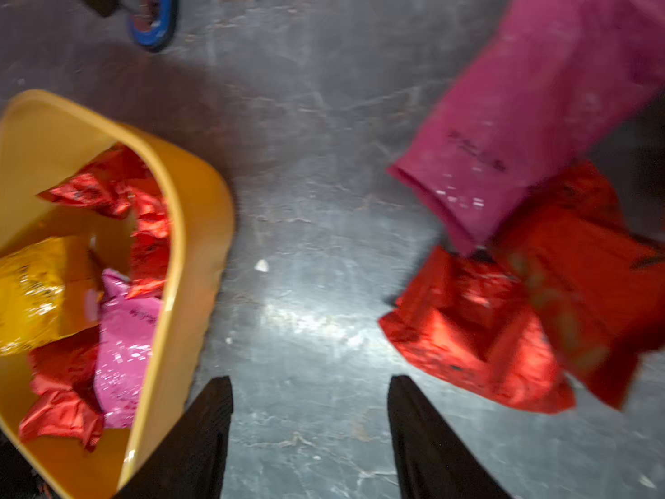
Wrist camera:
Operator: If this photo were flipped upside down, would the orange-yellow packet near 32,294 appear below the pink packet near 607,21?
Robot: No
Operator: With only rightward moves allowed in the camera's view, which of the pink packet near 607,21 or the orange-yellow packet near 32,294 should be moved to close the gap between them?
Robot: The orange-yellow packet
Operator: Pulled directly away from the camera, would the orange-yellow packet near 32,294 lead the way ahead of the pink packet near 607,21?
Robot: Yes
Operator: In this photo, which way should my eyes move to go from the pink packet near 607,21 to the orange-yellow packet near 32,294, left or right?
Robot: Left
Operator: Scrolling through this picture from its lower end, which of the pink packet near 607,21 or the orange-yellow packet near 32,294 do you come across first?
Robot: The orange-yellow packet
